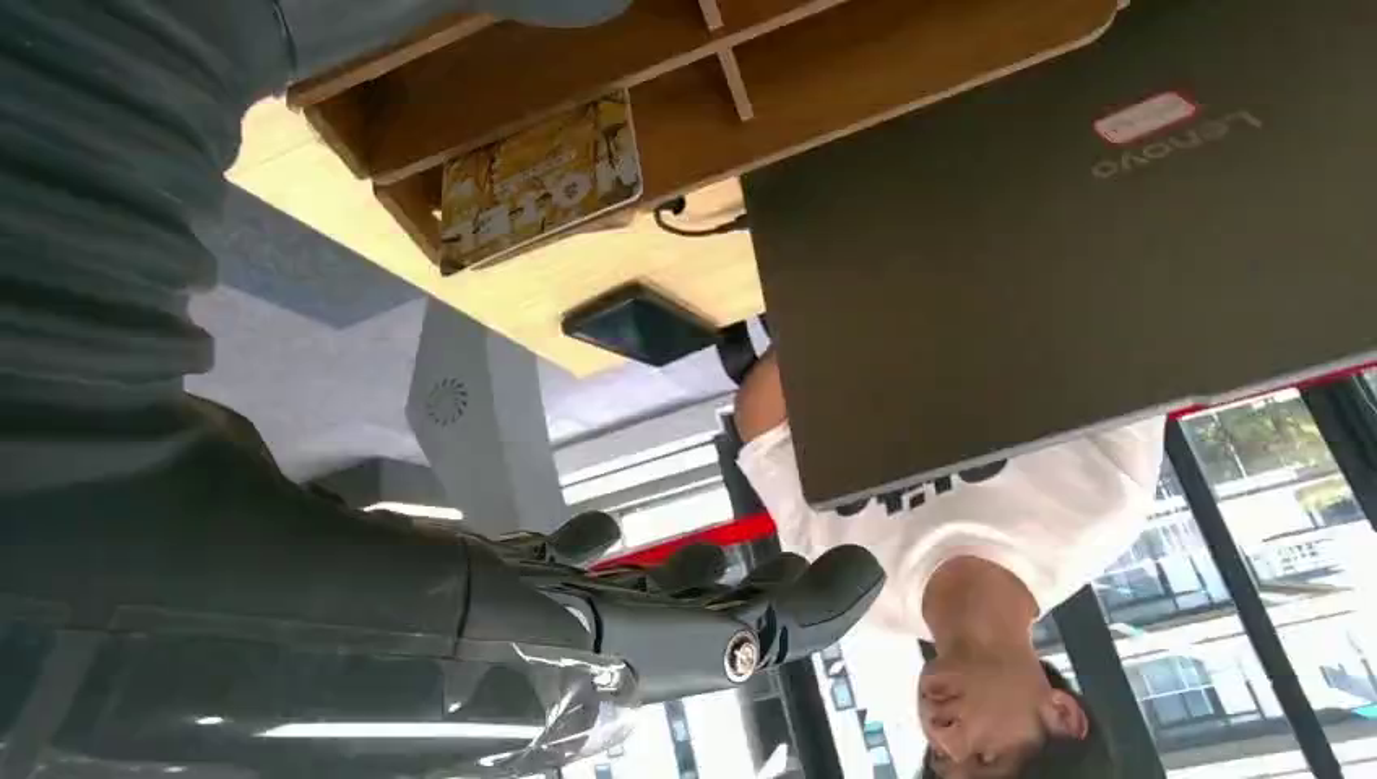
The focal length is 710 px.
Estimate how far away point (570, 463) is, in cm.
372.6
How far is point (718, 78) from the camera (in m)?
0.199
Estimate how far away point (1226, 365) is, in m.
0.217
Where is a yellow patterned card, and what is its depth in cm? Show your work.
Pixel: (548, 177)
Opposite edges: (442, 223), (633, 141)
Apparent size = √((633 - 442)² + (223 - 141)²) = 208 px
True size ≈ 5.4 cm
Distance = focal length · true size / apparent size = 710 · 5.4 / 208 = 18.4 cm
